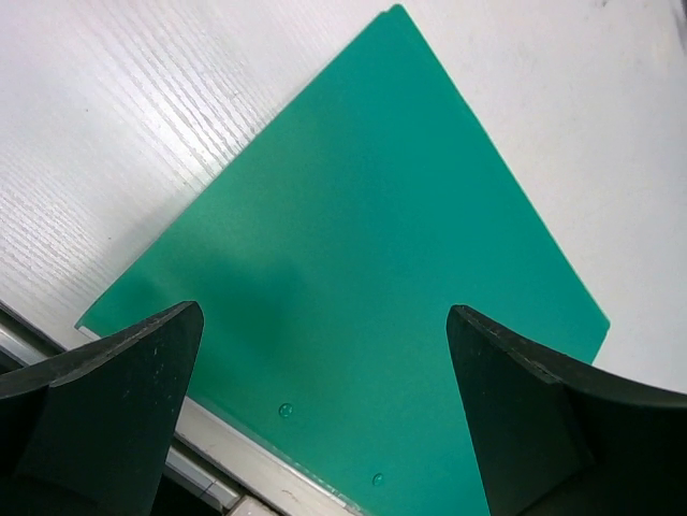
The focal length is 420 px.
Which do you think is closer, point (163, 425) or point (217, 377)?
point (163, 425)

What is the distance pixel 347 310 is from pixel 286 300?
0.124 ft

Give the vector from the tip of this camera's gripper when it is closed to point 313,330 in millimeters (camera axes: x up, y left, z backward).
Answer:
(-20, 9, -89)

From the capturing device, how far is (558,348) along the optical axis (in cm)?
32.5

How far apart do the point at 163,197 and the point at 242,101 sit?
0.203 feet

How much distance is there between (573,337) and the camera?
33.1 cm

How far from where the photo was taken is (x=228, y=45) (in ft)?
0.672

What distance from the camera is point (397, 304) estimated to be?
0.259m

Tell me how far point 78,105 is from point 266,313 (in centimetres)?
13.0

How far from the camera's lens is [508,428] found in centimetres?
9.7

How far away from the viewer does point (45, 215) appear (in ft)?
0.610

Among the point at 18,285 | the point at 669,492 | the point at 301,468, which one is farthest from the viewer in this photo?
the point at 301,468

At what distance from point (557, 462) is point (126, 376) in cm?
9.4

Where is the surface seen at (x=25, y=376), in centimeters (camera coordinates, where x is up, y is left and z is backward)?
(-2.2, 6.1, -8.1)

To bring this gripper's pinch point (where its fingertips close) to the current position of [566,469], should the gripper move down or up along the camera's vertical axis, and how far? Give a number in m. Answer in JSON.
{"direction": "down", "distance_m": 0.019}

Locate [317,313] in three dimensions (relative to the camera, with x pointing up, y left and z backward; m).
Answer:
(-0.028, 0.012, -0.238)

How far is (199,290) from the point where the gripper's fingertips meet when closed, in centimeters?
8.9

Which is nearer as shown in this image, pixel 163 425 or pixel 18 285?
pixel 163 425

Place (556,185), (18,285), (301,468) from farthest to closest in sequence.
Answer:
(556,185) > (301,468) > (18,285)

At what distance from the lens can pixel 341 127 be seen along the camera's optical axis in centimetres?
23.2

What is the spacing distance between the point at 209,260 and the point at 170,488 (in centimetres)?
13.1

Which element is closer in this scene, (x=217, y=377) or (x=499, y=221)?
(x=217, y=377)

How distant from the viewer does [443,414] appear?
0.284m

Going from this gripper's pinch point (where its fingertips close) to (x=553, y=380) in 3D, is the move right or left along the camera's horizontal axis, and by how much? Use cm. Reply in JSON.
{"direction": "right", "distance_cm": 4.7}

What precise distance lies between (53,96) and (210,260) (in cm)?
9.8

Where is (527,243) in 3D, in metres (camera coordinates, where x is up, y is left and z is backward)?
(0.015, -0.135, -0.299)

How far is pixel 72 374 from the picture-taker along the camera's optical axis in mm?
82
